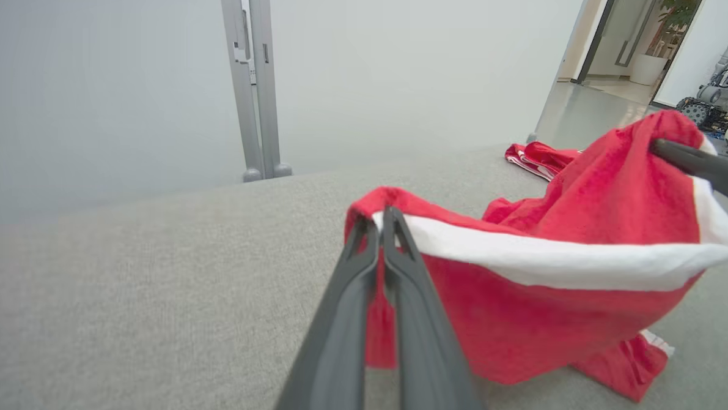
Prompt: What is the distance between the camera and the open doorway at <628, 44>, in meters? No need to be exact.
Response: The open doorway at <628, 44> sits about 3.76 m away.

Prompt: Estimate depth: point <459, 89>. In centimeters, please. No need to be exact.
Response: Around 84 cm.

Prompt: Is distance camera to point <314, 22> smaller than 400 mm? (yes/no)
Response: No.

